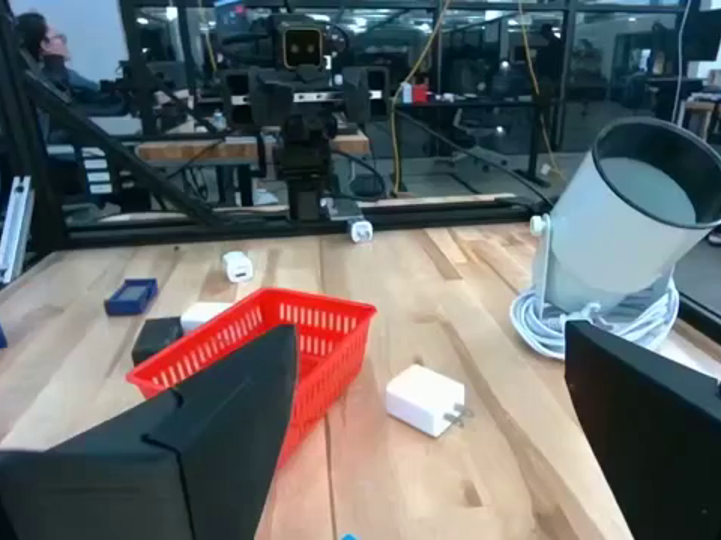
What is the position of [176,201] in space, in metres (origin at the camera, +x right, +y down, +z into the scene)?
(-0.261, -0.098, 0.717)

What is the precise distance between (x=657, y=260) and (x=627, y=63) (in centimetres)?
456.9

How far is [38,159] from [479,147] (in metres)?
4.123

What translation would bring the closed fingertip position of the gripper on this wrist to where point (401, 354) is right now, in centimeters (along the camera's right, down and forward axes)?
(1.9, 5.8, 32.9)

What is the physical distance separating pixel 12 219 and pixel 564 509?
2.308 feet

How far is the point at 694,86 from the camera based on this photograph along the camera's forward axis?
3.337 m

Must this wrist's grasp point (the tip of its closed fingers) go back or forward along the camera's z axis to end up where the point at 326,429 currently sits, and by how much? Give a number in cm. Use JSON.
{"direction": "forward", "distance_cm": 24.3}

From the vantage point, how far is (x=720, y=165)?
1.127 feet

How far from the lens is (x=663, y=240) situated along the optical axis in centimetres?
33.0

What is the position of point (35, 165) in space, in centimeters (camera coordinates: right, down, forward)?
(-42.9, -13.8, 67.4)

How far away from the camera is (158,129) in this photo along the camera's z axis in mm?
1873

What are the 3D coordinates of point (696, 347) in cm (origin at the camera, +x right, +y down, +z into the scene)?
(30.6, 7.1, 42.3)

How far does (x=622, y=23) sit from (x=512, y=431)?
4.709 meters

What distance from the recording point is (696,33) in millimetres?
3316

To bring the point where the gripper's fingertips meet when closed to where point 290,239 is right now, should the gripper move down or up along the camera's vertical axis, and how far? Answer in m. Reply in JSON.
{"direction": "up", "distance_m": 0.064}

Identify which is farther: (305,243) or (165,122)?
(165,122)

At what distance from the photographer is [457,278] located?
586 millimetres

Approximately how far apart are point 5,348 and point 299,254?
333 mm

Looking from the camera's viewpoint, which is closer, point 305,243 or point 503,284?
point 503,284

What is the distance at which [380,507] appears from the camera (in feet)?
0.940

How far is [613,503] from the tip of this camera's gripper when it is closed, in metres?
0.246

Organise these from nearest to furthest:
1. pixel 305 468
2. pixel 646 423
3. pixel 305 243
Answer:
pixel 646 423 → pixel 305 468 → pixel 305 243

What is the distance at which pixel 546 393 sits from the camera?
1.234 feet

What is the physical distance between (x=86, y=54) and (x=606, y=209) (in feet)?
9.466

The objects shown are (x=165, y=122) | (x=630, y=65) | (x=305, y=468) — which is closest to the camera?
(x=305, y=468)

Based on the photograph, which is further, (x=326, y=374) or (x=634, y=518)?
(x=326, y=374)

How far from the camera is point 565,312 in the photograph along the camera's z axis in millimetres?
432
